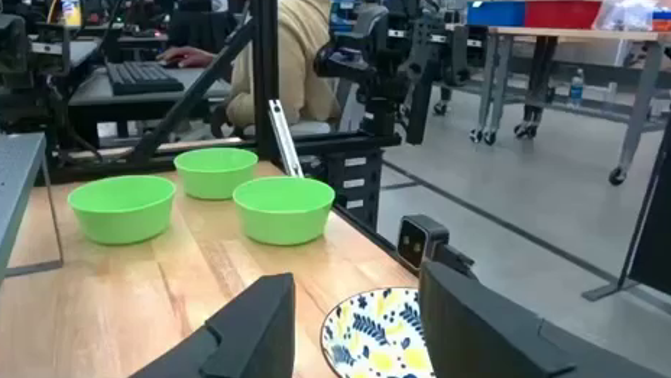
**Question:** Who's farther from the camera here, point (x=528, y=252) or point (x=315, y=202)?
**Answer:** Point (x=528, y=252)

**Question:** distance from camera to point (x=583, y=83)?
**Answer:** 3.54 m

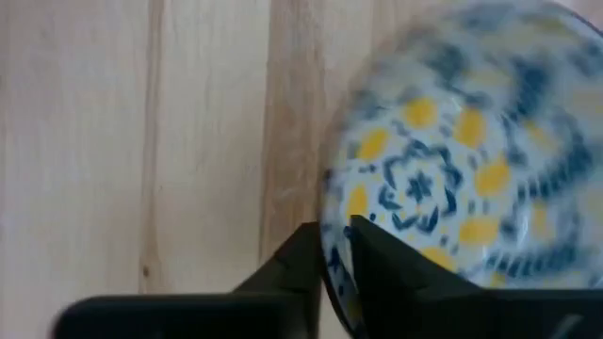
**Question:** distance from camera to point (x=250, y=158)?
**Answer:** 0.14 m

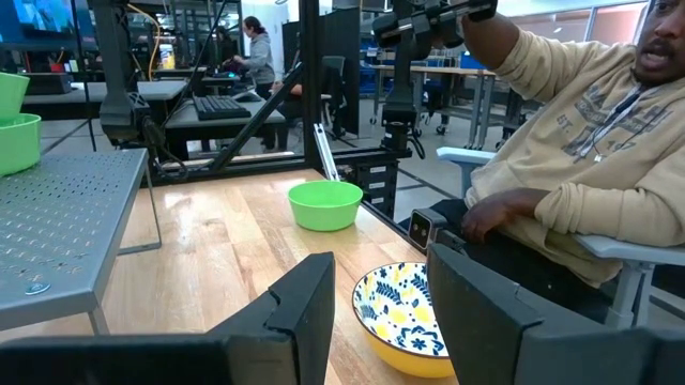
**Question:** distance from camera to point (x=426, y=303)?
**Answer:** 0.34 m

